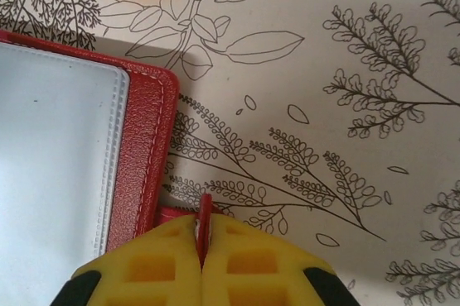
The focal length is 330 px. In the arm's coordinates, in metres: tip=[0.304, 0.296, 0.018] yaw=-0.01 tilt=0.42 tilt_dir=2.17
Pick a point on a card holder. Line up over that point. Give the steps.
Card holder: pixel (37, 115)
Going straight down, the gripper lands at: (205, 224)
Gap right in the picture ≈ -0.051 m
Gap up in the picture ≈ 0.033 m
Picture right, in the arm's axes = (cos(yaw), sin(yaw)) = (cos(-0.01), sin(-0.01)) = (1.000, -0.010)
Picture up, in the arm's axes = (-sin(yaw), cos(yaw)) = (0.010, 1.000)
Move = gap right × picture right + gap up × picture up = -0.051 × (1.000, -0.010) + 0.033 × (0.010, 1.000) = (-0.051, 0.034) m
Goal = tip + move = (0.304, 0.296) + (-0.051, 0.034) = (0.253, 0.330) m
Distance to move = √((-0.051)² + 0.034²) = 0.061 m
Already lined up (within 0.02 m)? 0.061 ≥ 0.02, so no
